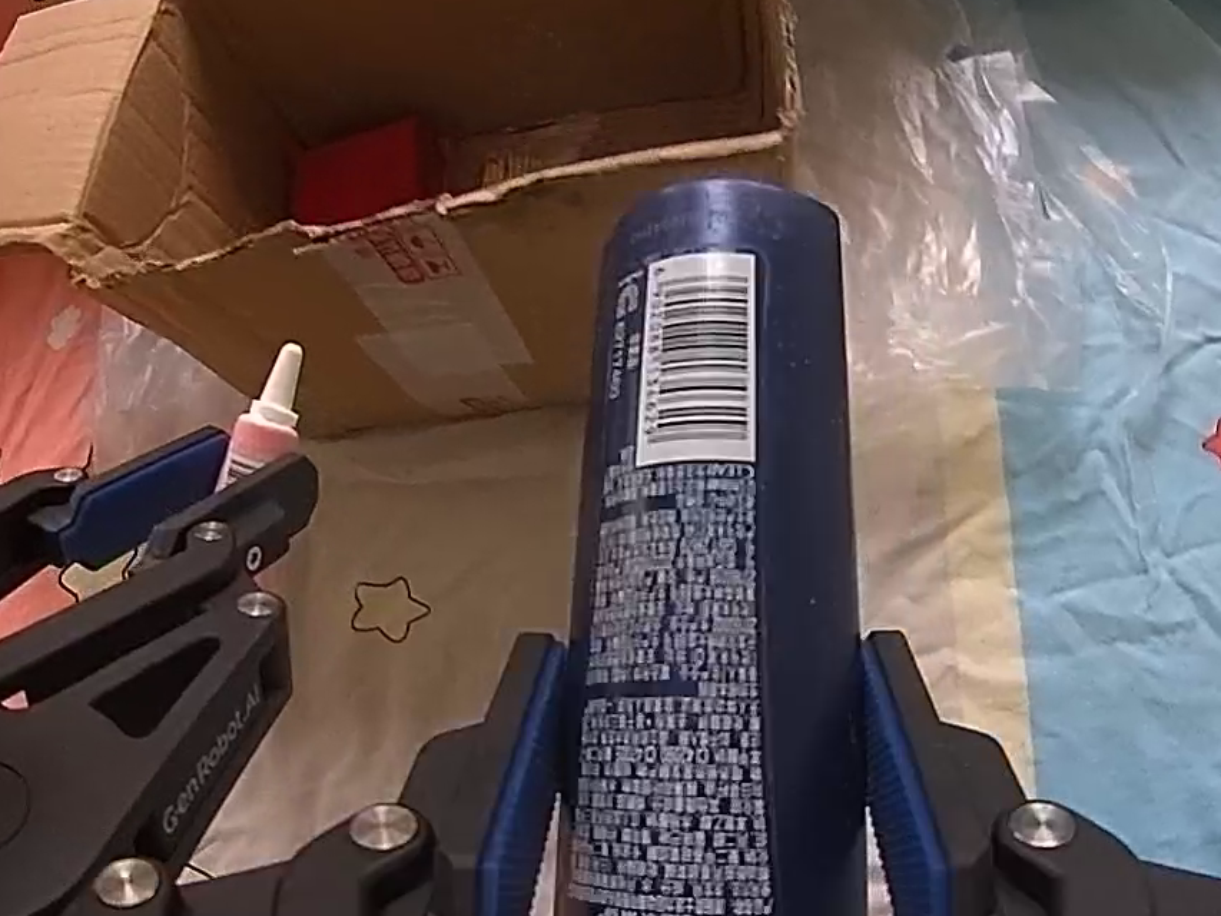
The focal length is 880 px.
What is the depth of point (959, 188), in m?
0.356
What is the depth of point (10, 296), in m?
0.429
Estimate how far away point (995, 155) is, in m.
0.327
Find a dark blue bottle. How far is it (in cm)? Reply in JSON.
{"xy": [707, 913], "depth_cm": 8.6}
